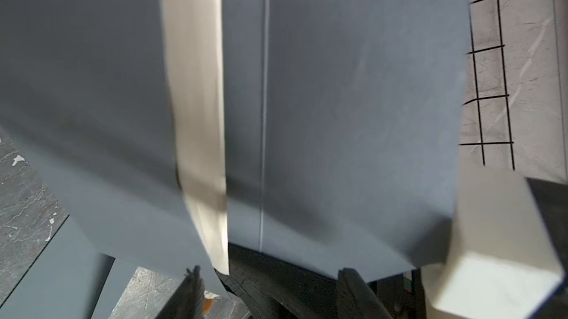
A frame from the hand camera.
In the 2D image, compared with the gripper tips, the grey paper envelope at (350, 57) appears higher.
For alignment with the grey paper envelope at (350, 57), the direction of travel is right.
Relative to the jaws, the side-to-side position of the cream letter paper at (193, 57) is 18 millimetres left.
